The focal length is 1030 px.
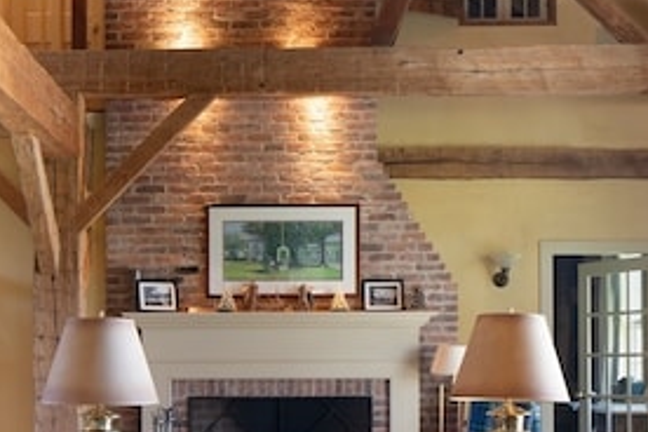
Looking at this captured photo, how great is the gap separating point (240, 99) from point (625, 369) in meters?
3.70

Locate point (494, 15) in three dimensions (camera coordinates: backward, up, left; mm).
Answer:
(-8146, 1517, -1292)

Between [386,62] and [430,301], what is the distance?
70.1 inches

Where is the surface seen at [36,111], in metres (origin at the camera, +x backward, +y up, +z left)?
(-5.40, 0.54, 1.50)

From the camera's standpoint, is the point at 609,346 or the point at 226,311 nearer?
the point at 226,311

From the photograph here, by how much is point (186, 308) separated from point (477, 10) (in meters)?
3.23

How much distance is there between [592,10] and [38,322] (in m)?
4.14

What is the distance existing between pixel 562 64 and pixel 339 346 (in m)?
2.29

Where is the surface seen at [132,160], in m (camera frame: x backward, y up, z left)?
(-6.44, 0.34, 1.19)

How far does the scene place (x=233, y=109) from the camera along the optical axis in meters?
7.29

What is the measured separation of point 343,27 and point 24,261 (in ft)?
9.04

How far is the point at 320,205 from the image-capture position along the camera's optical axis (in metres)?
7.24

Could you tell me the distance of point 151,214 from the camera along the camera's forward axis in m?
7.19

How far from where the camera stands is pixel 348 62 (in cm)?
648

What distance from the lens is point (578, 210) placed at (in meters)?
7.91

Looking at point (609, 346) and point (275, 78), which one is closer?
point (275, 78)

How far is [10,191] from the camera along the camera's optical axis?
266 inches

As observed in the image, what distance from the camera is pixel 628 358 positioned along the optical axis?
8.18 metres

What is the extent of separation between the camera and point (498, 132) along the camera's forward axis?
7905 mm

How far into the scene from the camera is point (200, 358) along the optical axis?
271 inches

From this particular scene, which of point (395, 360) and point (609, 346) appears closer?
point (395, 360)
